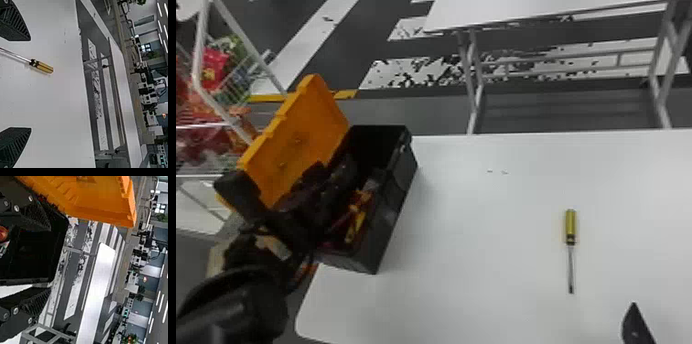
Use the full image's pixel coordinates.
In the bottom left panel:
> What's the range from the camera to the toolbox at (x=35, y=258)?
1.4 feet.
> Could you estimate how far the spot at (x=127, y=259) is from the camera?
Estimated at 24.1 feet.
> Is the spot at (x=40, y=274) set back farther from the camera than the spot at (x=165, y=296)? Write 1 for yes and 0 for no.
0
